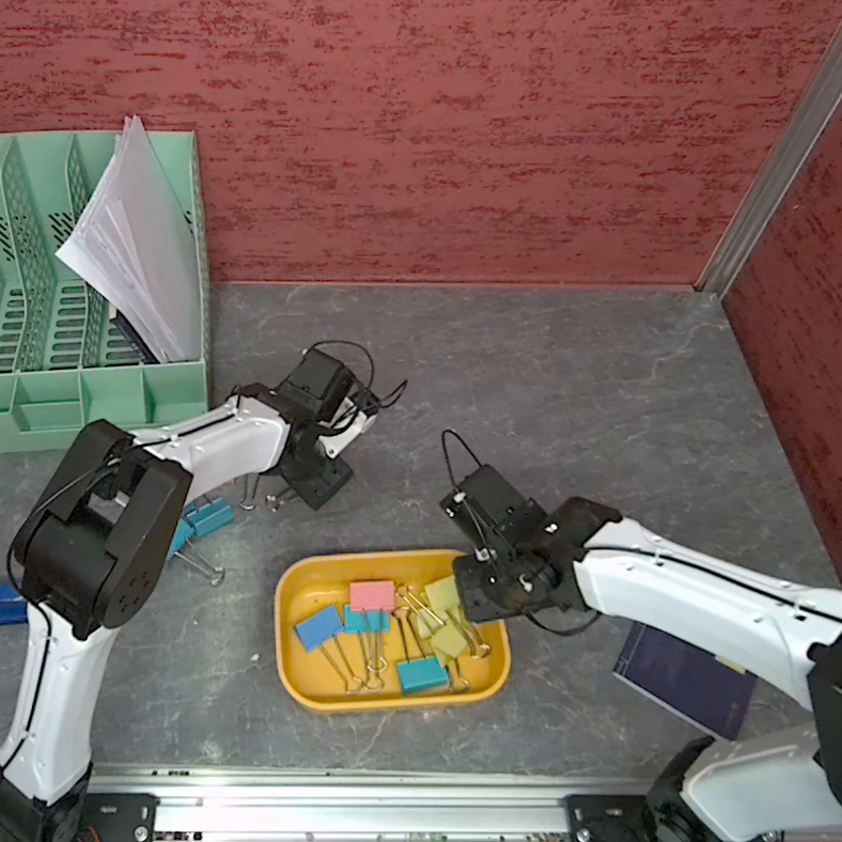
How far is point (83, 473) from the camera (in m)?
0.566
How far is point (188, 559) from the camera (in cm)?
93.6
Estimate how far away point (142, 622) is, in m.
0.890
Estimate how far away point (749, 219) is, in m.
1.140
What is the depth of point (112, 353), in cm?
114.2
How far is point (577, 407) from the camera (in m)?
1.090
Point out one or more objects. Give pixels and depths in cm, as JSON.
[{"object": "white paper stack", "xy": [137, 231], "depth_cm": 95.0}]
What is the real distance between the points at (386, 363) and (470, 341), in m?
0.139
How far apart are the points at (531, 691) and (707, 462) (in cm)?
41.4
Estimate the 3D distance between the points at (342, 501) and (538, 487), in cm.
25.9
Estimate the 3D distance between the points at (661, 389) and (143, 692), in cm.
80.8
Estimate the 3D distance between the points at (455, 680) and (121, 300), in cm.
58.8
